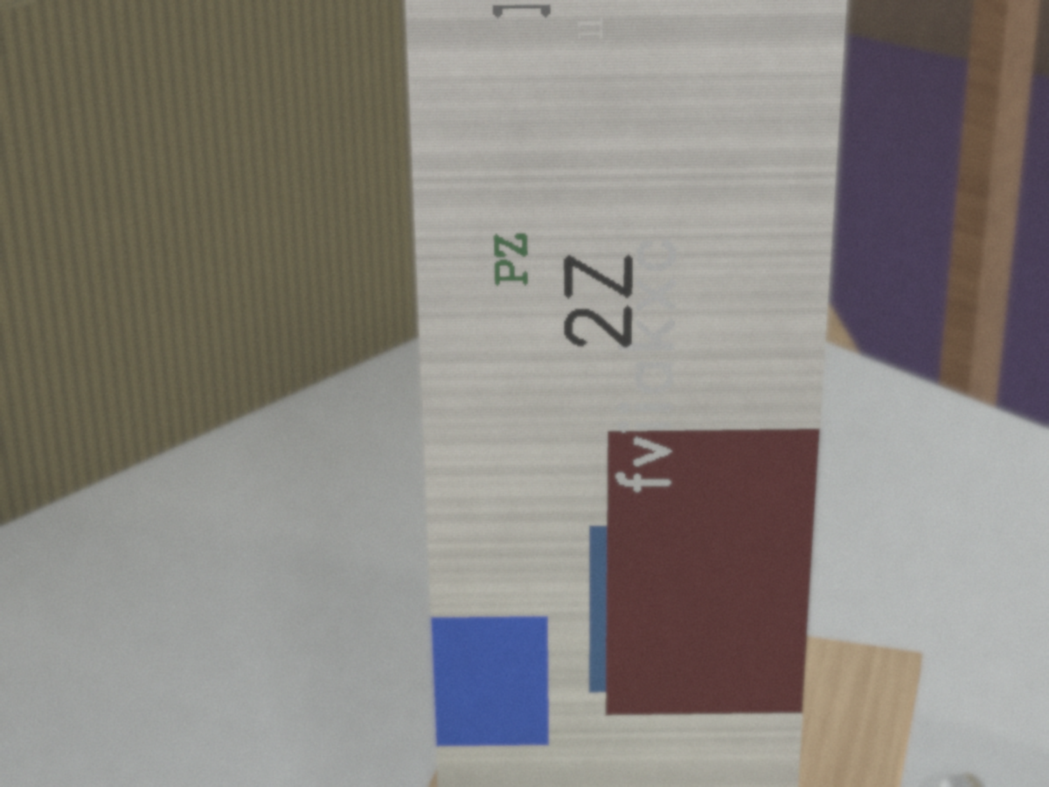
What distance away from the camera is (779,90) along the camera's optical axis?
1.181 ft

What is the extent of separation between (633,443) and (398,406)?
88.3cm

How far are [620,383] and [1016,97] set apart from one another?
1.86 metres

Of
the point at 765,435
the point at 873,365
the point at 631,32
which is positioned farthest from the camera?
the point at 873,365

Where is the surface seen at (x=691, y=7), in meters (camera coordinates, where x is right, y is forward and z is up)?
(0.028, 0.353, 0.065)

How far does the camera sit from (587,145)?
0.36 metres

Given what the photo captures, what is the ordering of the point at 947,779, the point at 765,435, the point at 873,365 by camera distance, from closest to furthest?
1. the point at 765,435
2. the point at 947,779
3. the point at 873,365

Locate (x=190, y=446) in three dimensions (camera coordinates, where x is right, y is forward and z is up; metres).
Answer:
(-0.195, 1.231, -0.031)

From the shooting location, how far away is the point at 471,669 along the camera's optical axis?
418 mm

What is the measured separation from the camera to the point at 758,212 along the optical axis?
14.60 inches

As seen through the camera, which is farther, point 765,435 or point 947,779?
point 947,779

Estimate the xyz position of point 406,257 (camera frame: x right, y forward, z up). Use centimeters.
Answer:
(-7.4, 131.7, 8.5)

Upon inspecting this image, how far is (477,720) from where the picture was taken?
1.391 feet

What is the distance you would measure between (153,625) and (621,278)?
2.421ft

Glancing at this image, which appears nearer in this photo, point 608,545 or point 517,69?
point 517,69

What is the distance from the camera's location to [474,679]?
41.9 centimetres

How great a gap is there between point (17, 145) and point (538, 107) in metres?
0.77

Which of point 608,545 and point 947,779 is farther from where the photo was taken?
point 947,779

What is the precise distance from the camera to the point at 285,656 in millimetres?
1047

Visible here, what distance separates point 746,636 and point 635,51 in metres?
0.12

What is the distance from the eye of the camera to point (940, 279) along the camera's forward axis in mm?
3595

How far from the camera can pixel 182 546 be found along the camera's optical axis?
1.14 m

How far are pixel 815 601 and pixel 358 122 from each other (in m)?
0.40
